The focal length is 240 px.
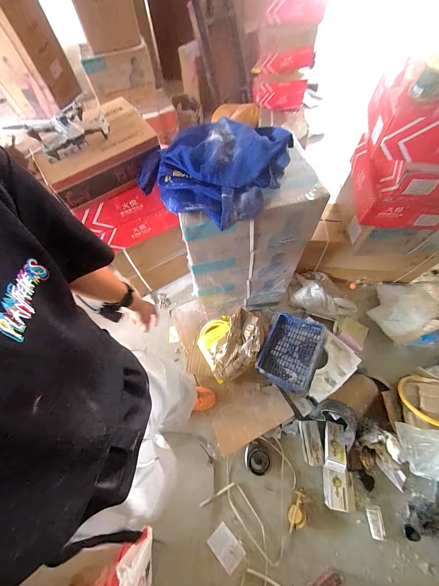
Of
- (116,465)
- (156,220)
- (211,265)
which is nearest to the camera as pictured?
(116,465)

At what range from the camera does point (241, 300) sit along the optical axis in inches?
52.48

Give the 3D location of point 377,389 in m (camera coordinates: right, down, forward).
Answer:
(0.834, 0.512, 1.271)

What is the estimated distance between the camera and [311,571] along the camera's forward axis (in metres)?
1.02

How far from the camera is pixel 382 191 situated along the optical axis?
2.994 feet

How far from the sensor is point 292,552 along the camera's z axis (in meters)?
1.05

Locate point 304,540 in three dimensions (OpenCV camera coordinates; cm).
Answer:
(37.9, 110.2, 106.8)

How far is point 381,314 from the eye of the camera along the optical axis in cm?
145.4

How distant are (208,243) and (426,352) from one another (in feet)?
4.90

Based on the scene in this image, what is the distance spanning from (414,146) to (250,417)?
1292 mm

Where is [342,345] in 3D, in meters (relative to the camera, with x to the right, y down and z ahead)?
(0.707, 0.300, 1.370)

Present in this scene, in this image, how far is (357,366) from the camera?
1278mm

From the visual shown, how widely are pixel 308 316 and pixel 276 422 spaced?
2.082 feet

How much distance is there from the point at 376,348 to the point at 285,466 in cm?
89.1

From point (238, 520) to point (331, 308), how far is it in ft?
3.90

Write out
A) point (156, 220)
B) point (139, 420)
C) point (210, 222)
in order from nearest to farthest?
1. point (139, 420)
2. point (210, 222)
3. point (156, 220)

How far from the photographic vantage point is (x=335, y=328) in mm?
1422

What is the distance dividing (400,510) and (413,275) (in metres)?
1.24

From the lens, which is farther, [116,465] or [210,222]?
[210,222]

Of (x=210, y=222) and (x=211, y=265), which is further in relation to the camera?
(x=211, y=265)

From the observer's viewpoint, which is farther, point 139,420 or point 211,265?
point 211,265

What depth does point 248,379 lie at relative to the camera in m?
1.33

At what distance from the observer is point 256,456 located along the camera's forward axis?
3.857 feet
